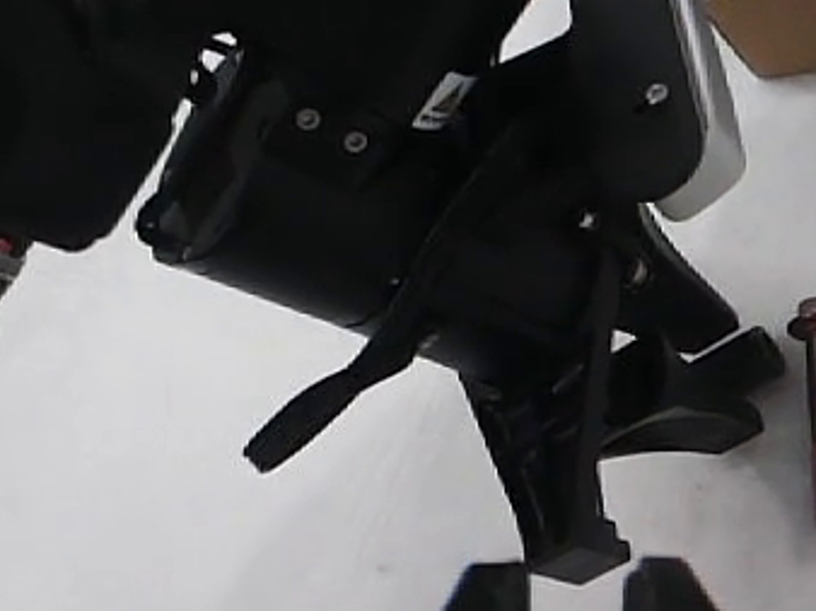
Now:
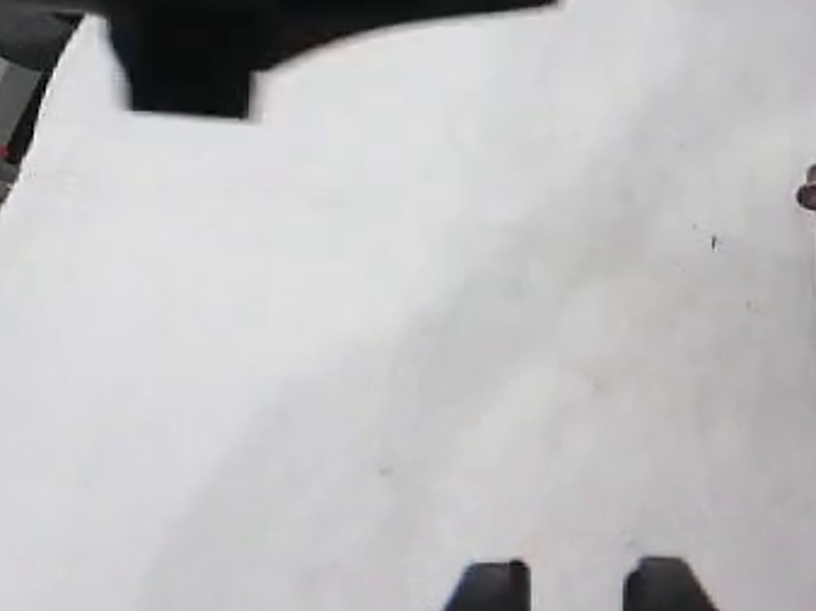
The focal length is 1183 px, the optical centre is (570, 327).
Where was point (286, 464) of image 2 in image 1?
[282, 561]
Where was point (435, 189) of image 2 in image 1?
hidden
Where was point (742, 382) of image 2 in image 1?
[733, 497]
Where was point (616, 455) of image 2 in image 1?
hidden
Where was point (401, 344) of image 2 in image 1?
[404, 448]
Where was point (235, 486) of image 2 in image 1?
[229, 581]
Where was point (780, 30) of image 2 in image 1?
[774, 178]
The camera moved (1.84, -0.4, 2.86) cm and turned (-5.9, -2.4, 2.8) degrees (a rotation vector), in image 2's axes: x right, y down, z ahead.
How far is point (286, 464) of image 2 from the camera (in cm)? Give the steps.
Same point in image 1: (282, 561)
Lens distortion: small
Without the rotation = (282, 561) rotated by (5.9, 2.4, -2.8) degrees = (346, 447)
Parallax in x = 346 - 286 = 60 px
Pixels from centre = 346 - 570 = -224 px
Depth = (focal length * move right - pixels from centre * move ahead) / parallax = (1183 * 1.84 - (-224) * 2.86) / 60 = (2176.72 - (-640.64)) / 60 = 2817.36 / 60 = 47.0 cm
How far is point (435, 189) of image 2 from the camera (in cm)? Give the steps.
Same point in image 1: hidden, so can't triangulate
Estimated depth ~ 47.0 cm
